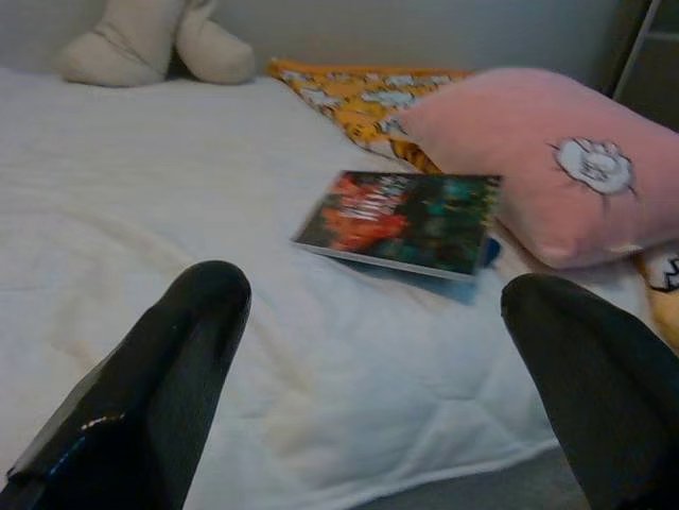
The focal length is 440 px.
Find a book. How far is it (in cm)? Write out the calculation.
Pixel: (402, 220)
Endpoints: (304, 221), (489, 229)
Apparent span = √((489 - 304)² + (229 - 221)²) = 185 px
Physical span ≈ 20.2 cm
Distance = focal length · physical span / apparent span = 440 · 20.2 / 185 = 48.0 cm
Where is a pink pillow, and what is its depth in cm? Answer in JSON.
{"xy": [553, 160], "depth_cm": 47.0}
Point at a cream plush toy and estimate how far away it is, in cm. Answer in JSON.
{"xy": [154, 43], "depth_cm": 104.2}
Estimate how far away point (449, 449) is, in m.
0.351
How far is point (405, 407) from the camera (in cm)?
34.7
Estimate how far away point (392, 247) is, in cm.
44.4
